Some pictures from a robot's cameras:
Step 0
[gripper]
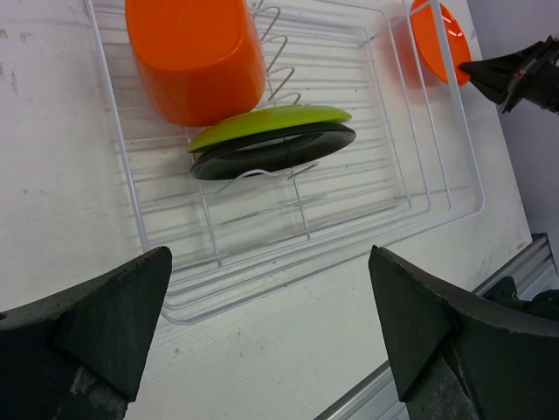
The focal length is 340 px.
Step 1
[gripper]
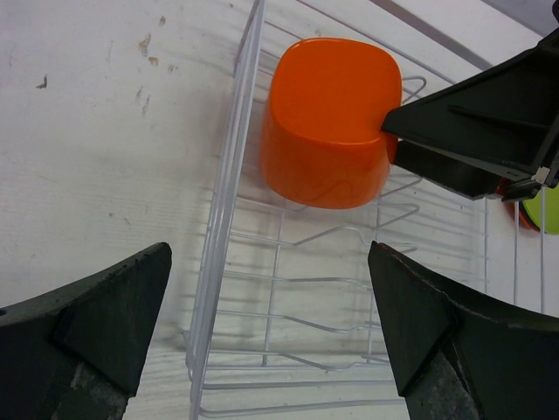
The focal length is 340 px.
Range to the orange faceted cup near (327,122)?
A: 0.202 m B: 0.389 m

A

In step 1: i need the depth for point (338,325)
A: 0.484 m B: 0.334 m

B

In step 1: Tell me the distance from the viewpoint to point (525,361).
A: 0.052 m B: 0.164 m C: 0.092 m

A

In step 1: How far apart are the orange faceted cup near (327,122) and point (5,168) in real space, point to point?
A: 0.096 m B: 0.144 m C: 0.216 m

C

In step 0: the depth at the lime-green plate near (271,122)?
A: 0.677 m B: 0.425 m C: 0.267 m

C

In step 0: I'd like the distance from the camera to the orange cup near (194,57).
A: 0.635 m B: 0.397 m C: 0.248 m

C

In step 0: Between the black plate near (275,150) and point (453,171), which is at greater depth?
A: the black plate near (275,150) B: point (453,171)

B

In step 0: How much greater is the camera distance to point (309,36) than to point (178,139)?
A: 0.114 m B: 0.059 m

A

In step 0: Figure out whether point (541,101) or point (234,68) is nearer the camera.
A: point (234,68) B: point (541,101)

A

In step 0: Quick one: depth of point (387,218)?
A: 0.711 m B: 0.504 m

B

